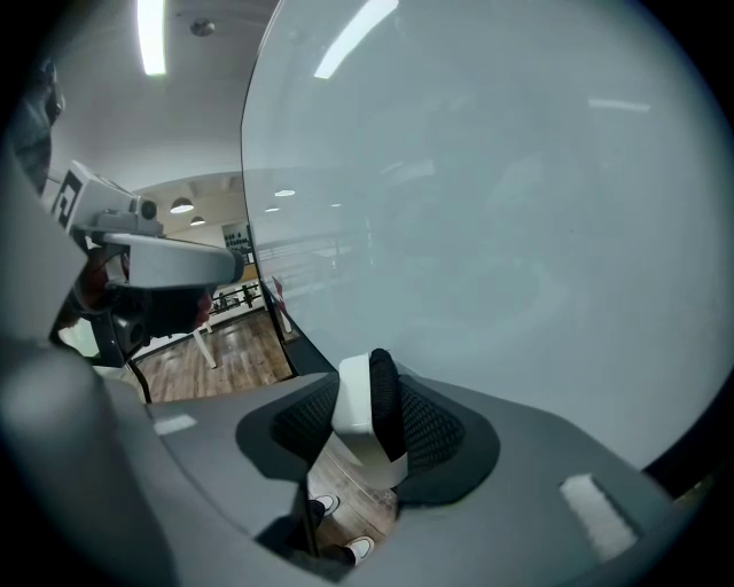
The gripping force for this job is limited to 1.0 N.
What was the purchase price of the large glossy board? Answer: The photo cannot reveal that.
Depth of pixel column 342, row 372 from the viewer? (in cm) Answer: Roughly 10.1 centimeters
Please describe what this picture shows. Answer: A wide-angle view shows a gripper holding a white and black block in front of a large glossy white board, with a hand-held device at the left and a wooden floor below.
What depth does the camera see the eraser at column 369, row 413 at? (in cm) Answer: Roughly 8.3 centimeters
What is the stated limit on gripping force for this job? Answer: The gripping force is limited to 1.0 N.
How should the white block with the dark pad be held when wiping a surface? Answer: It should be gripped firmly by its white body with the dark pad facing the surface.
